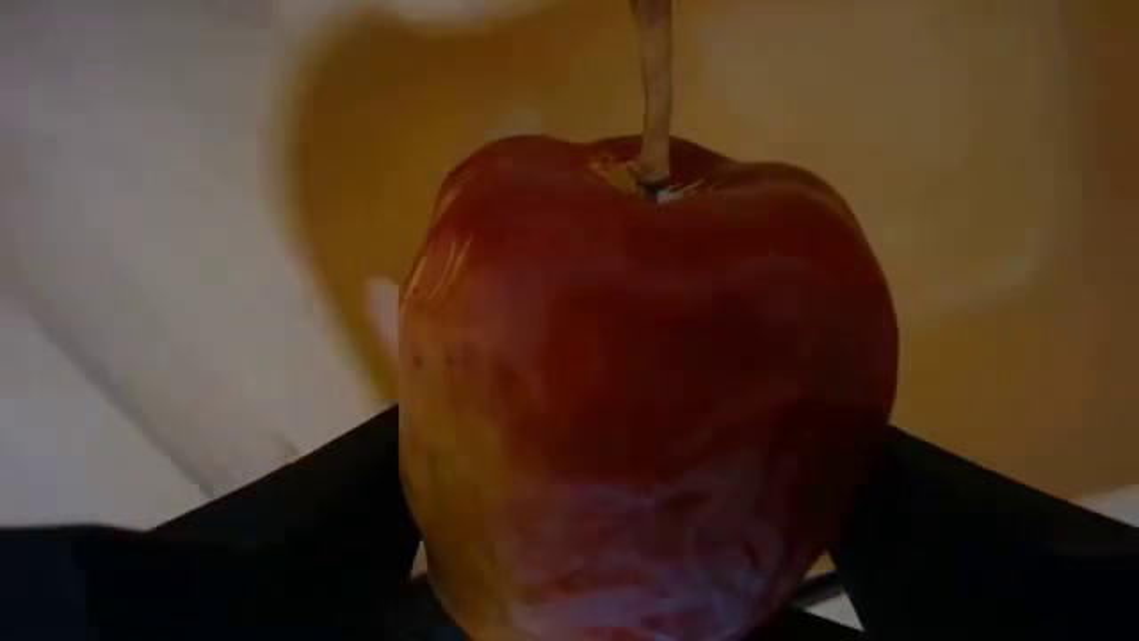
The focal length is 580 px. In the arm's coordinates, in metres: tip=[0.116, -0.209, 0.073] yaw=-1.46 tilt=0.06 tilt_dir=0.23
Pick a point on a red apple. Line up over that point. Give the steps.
Red apple: pixel (650, 385)
Going straight down, the gripper lands at: (626, 425)
Offset right in the image ≈ -0.001 m
Offset up in the image ≈ 0.025 m
Image right, in the arm's axes = (cos(yaw), sin(yaw)) = (cos(-1.46), sin(-1.46)) = (0.111, -0.994)
Image up, in the arm's axes = (-sin(yaw), cos(yaw)) = (0.994, 0.111)
Move = offset right × image right + offset up × image up = -0.001 × (0.111, -0.994) + 0.025 × (0.994, 0.111) = (0.025, 0.004) m
Target = tip + move = (0.116, -0.209) + (0.025, 0.004) = (0.141, -0.205) m
Distance to move = √(0.025² + 0.004²) = 0.025 m
Lined up to begin with (within 0.02 m)? 0.025 ≥ 0.02, so no
